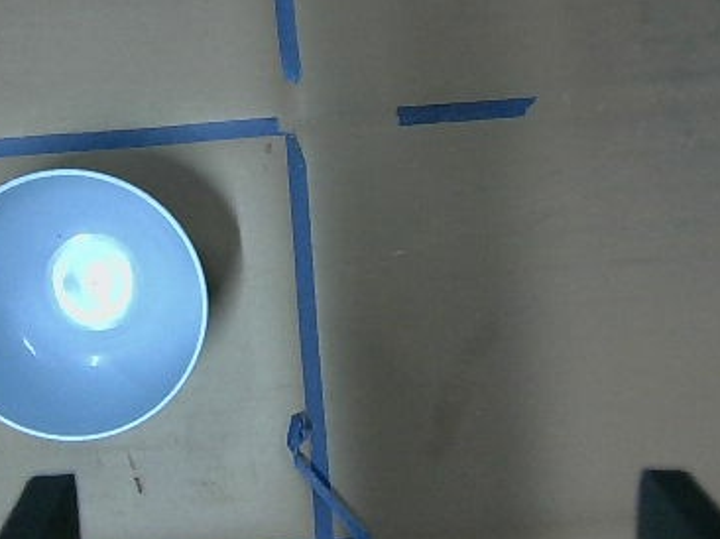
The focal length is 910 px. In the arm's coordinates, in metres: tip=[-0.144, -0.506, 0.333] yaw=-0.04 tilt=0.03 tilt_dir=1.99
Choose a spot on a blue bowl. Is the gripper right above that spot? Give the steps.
Blue bowl: at (71, 298)
Going straight down, the gripper lands at: (322, 208)
Gap right in the picture ~ -0.139 m
Gap up in the picture ~ -0.048 m
Picture right, in the arm's axes = (cos(yaw), sin(yaw)) = (cos(-0.04), sin(-0.04)) = (0.999, -0.040)
Picture up, in the arm's axes = (-sin(yaw), cos(yaw)) = (0.040, 0.999)
Move = gap right * picture right + gap up * picture up = -0.139 * (0.999, -0.040) + (-0.048) * (0.040, 0.999) = (-0.141, -0.042) m
New position = tip + move = (-0.144, -0.506) + (-0.141, -0.042) = (-0.285, -0.548) m
Length of the move = sqrt((-0.141)**2 + (-0.042)**2) = 0.147 m
Lined up (within 0.02 m)? 0.147 >= 0.02, so no
